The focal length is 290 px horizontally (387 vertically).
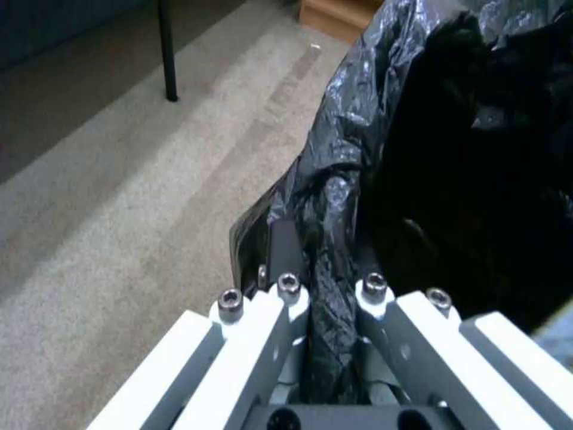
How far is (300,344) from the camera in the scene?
0.094m

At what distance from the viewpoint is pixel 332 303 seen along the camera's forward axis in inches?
3.85

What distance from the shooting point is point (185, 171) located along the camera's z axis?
1.898 ft

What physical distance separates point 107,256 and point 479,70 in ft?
1.621

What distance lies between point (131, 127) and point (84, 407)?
42.7cm

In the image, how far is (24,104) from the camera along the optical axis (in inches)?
23.59

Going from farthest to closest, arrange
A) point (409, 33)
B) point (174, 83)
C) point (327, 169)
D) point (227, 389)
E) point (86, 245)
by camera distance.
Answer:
1. point (174, 83)
2. point (86, 245)
3. point (409, 33)
4. point (327, 169)
5. point (227, 389)

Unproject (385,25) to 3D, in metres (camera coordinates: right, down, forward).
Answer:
(0.049, -0.069, 0.142)

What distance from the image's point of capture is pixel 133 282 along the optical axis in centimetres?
43.5

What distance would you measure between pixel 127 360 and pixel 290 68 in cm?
72.7

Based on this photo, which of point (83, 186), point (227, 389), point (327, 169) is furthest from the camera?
point (83, 186)

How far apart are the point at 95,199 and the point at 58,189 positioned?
0.210 feet

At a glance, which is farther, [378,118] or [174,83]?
[174,83]

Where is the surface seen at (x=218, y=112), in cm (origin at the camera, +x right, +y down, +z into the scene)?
(-16.1, -18.4, 70.2)

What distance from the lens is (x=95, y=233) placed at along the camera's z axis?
468 mm

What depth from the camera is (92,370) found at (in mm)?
363

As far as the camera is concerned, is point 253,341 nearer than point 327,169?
Yes

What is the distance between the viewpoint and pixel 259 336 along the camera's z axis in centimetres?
7.4

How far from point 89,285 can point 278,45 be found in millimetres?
780

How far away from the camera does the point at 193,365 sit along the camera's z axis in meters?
0.070

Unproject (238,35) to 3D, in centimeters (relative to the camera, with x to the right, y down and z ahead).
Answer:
(-15.5, -43.9, 95.1)

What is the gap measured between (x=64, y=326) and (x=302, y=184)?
41.6 cm

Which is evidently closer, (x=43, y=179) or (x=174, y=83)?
(x=43, y=179)
